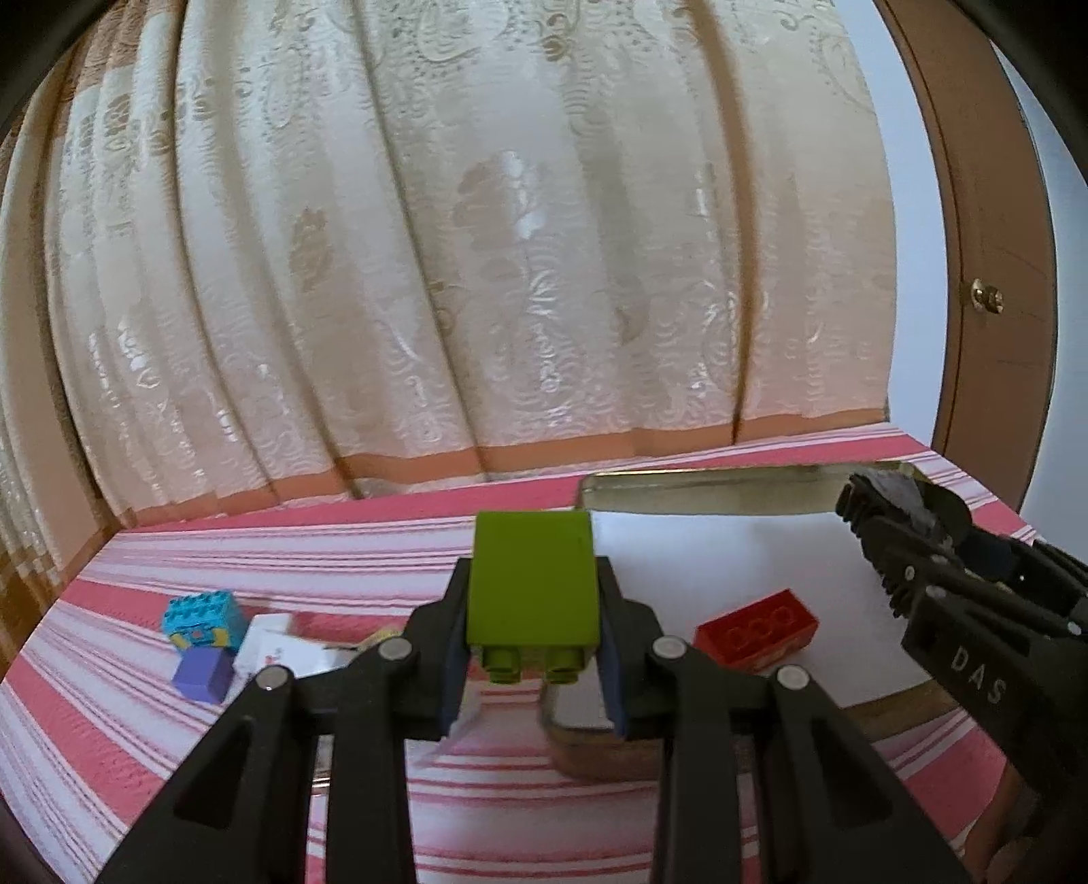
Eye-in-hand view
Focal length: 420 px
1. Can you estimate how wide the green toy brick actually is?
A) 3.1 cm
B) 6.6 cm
A
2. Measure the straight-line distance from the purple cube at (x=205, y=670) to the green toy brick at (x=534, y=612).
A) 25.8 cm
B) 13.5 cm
A
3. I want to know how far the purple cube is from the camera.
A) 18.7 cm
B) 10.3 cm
A
